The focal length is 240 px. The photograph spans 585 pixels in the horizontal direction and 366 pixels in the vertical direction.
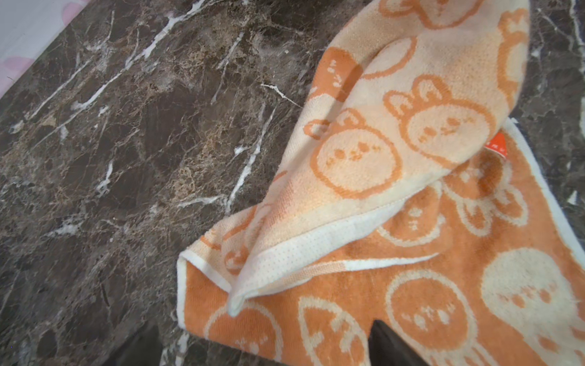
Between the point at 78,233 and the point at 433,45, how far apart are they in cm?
29.8

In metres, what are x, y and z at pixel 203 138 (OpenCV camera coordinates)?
(-0.078, -0.036, 0.205)

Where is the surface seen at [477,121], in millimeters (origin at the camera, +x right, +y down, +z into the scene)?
(108, -34, 161)

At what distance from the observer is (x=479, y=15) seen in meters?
0.174

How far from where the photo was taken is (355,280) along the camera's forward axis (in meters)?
0.166

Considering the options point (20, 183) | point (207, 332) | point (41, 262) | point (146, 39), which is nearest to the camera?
point (207, 332)

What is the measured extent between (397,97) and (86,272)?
25.8 centimetres

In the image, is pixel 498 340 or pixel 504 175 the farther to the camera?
pixel 504 175

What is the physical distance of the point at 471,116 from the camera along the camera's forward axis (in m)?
0.163

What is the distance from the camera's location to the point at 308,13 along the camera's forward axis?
252 millimetres

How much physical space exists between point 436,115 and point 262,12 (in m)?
0.193

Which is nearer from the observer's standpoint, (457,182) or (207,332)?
(207,332)

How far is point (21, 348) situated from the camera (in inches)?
5.77

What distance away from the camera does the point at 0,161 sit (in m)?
0.199

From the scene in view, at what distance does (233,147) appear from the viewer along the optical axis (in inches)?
7.93

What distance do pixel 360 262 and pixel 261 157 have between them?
10.3 cm

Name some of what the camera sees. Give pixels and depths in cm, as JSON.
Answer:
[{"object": "towel", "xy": [413, 203], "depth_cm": 15.6}]

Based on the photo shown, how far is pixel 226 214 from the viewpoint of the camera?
0.182 meters
